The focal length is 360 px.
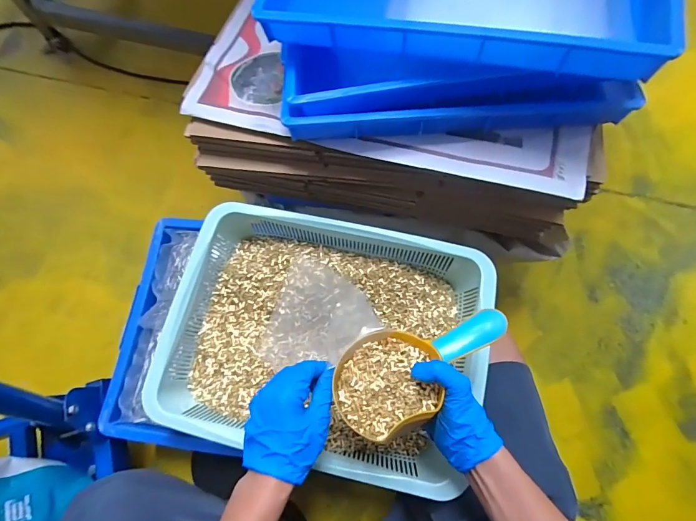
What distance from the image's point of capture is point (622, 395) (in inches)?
28.97

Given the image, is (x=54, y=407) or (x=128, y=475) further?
(x=54, y=407)

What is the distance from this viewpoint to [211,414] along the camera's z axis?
0.493 m

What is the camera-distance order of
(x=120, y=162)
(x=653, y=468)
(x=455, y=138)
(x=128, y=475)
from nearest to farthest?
(x=128, y=475) < (x=455, y=138) < (x=653, y=468) < (x=120, y=162)

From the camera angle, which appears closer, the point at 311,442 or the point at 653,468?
the point at 311,442

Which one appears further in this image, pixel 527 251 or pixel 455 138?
pixel 527 251

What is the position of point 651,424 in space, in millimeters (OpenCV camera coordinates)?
(610, 329, 715)

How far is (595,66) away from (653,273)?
670 millimetres

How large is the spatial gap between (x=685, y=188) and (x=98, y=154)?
146.2cm

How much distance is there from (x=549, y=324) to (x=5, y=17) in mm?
1612

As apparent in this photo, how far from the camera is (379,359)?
1.295 ft

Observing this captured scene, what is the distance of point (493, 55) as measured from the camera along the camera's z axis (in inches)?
14.60

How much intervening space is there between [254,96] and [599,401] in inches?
33.72

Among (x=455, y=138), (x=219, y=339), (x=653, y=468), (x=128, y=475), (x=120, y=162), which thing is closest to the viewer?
(x=128, y=475)

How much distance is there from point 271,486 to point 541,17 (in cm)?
54.9

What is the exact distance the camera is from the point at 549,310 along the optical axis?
0.786 m

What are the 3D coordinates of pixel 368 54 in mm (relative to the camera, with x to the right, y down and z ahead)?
(23, -235, 406)

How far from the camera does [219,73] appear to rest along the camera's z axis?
517 millimetres

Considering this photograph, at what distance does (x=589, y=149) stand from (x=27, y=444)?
2.900 ft

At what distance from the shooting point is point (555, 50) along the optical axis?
1.137 feet

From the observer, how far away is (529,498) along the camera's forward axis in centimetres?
32.4

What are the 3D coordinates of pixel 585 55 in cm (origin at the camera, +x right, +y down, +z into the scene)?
(22.8, -19.7, 34.1)

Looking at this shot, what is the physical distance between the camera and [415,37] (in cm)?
37.6
